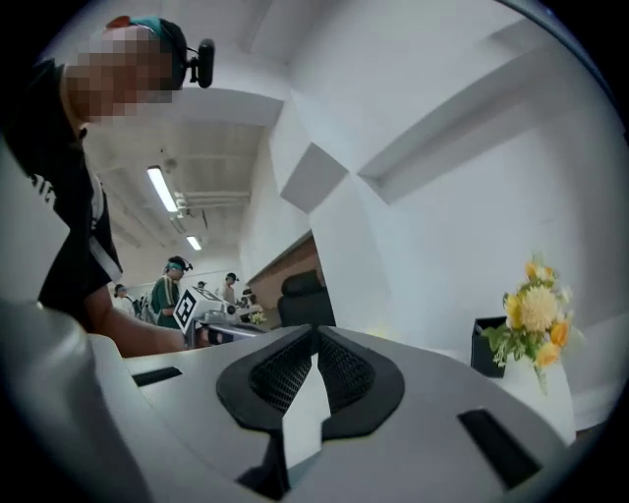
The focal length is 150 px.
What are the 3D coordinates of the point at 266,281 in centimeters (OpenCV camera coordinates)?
(-92.4, 54.6, 274.0)

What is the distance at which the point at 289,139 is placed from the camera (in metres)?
0.665

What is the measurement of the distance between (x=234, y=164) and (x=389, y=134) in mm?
2436

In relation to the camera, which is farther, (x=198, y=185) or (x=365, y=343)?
(x=198, y=185)

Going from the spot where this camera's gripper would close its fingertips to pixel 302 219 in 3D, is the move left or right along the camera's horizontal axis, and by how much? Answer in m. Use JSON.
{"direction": "left", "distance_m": 0.089}

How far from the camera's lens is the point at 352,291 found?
0.677 m

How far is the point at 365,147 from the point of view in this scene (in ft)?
1.694

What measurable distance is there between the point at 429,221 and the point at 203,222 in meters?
3.817

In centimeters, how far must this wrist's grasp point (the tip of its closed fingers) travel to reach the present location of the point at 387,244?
55.3

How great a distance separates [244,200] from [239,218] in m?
1.271

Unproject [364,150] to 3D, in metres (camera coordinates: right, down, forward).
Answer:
(0.205, -0.426, 0.524)

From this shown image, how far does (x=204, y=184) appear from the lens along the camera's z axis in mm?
2154

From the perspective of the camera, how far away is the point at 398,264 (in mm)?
567

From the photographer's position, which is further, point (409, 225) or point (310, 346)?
point (409, 225)

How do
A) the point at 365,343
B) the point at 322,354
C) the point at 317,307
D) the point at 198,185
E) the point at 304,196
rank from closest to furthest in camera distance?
1. the point at 365,343
2. the point at 322,354
3. the point at 304,196
4. the point at 317,307
5. the point at 198,185

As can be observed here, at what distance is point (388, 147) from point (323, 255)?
0.606 m

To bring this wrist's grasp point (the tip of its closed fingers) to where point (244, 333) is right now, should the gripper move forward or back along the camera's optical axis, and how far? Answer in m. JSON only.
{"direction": "forward", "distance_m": 0.068}

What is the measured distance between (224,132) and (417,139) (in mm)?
2188

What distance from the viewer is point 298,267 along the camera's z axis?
156.8 cm

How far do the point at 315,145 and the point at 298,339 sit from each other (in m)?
0.663

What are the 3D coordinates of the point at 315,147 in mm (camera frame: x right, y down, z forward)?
(5, -437, 535)

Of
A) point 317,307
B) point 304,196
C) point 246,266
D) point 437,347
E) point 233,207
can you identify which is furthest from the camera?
point 246,266

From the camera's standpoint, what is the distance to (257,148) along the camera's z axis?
185.6cm

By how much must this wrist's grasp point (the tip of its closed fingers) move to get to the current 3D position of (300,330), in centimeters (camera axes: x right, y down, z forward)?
(-0.4, 0.4, -0.5)

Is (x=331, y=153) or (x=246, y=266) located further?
(x=246, y=266)

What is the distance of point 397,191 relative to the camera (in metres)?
0.588

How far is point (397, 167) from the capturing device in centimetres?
55.9
